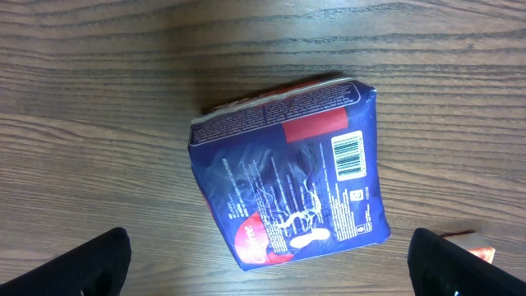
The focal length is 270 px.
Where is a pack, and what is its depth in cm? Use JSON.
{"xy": [282, 147], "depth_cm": 16.0}
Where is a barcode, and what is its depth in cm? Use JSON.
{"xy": [348, 143], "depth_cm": 16.0}
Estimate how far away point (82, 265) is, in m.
0.069
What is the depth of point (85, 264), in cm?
7.0
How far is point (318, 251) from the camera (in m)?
0.205
